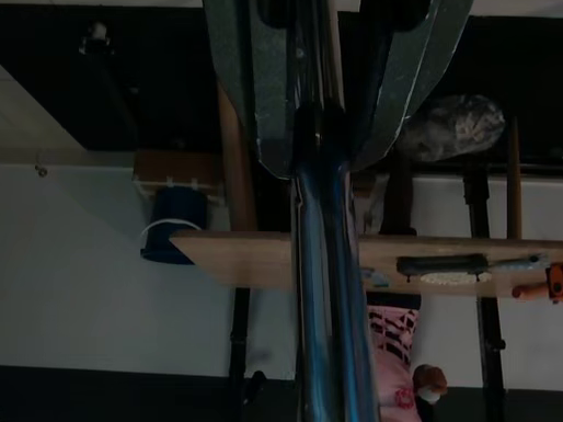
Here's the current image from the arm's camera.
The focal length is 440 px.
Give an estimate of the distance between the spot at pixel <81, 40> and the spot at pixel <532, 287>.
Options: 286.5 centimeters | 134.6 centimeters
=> 134.6 centimeters
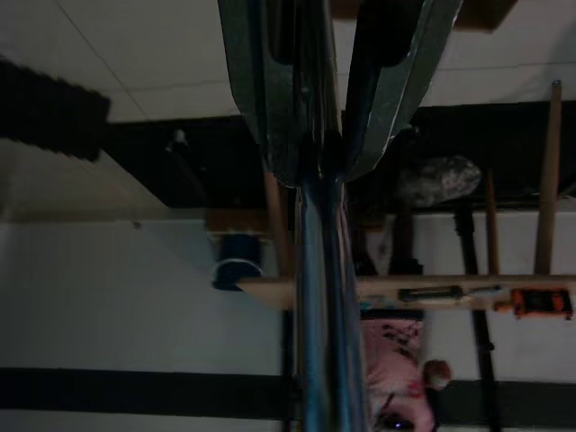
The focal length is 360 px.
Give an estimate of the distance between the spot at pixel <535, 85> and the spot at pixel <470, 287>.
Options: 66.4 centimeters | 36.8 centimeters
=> 66.4 centimeters
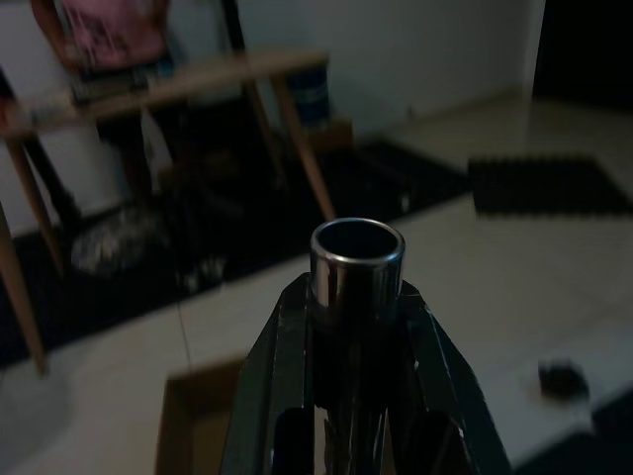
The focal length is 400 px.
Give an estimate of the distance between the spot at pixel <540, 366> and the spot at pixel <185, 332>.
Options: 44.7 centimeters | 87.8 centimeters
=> 87.8 centimeters
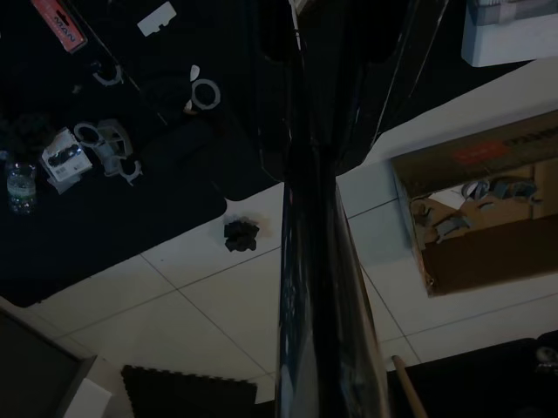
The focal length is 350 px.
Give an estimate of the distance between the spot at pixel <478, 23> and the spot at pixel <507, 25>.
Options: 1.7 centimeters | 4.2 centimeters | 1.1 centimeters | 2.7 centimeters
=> 4.2 centimeters
